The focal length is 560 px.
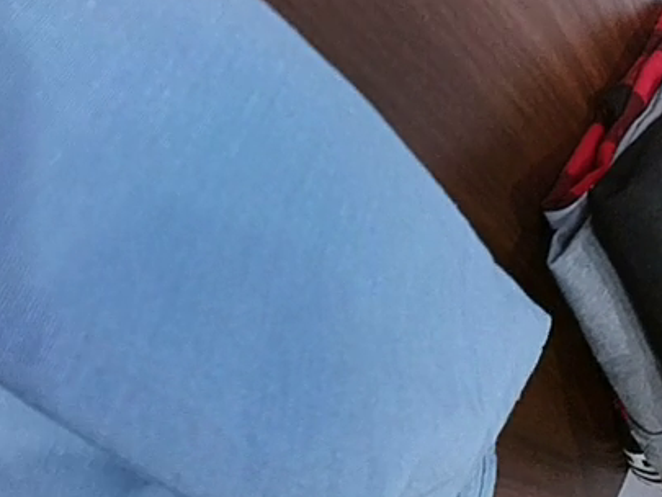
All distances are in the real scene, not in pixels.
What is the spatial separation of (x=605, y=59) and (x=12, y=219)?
0.260 meters

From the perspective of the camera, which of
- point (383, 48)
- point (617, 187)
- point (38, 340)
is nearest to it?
point (38, 340)

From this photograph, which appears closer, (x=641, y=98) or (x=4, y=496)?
(x=4, y=496)

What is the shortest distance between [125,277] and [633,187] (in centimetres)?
16.1

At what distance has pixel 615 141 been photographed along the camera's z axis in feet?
0.691

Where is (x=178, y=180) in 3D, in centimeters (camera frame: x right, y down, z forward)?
(-2.7, -1.2, 9.6)

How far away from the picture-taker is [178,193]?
0.096 metres

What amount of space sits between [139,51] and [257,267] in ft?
0.151

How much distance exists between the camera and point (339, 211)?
0.384 ft

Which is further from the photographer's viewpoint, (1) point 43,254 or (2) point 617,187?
(2) point 617,187

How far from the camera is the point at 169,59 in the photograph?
0.093 metres

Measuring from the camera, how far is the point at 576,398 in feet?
0.842

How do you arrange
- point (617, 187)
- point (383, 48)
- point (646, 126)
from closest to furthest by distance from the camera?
point (383, 48)
point (617, 187)
point (646, 126)

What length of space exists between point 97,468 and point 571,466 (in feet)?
0.843

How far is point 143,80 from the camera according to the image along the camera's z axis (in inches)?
3.57

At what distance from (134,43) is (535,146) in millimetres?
162

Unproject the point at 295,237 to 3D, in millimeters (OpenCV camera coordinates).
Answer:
(-7, -2, 111)

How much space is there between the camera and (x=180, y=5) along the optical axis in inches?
3.71

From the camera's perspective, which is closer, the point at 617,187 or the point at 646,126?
the point at 617,187

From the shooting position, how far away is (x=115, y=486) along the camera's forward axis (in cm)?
10.0

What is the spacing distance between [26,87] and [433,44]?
0.409 feet

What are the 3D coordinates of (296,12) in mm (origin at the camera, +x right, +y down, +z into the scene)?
(-9, -60, 134)

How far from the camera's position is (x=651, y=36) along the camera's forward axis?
26.8 cm
